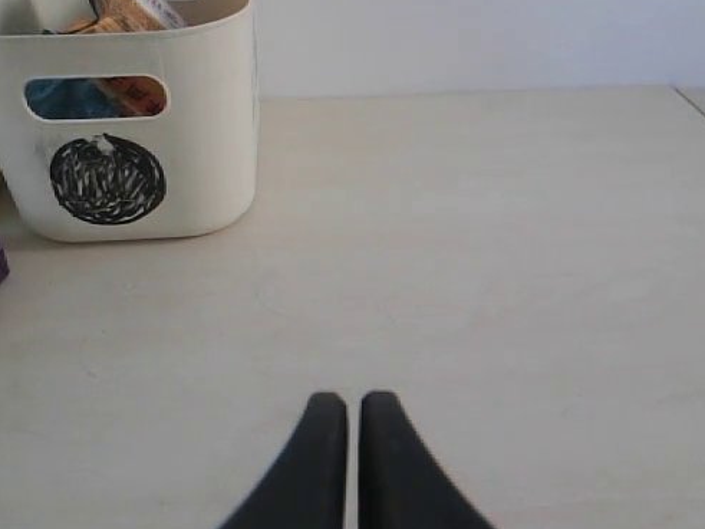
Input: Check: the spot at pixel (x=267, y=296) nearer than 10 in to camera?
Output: no
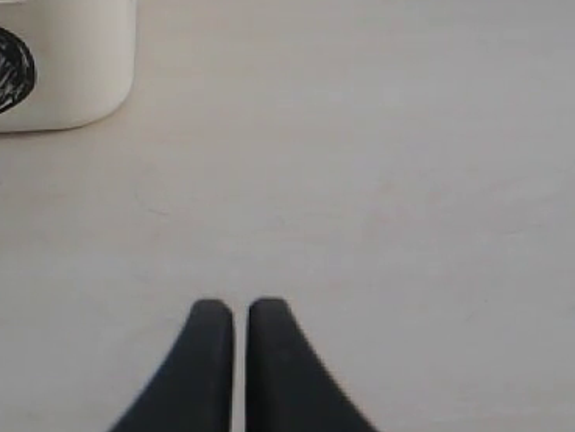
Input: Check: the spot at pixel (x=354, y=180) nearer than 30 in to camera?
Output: yes
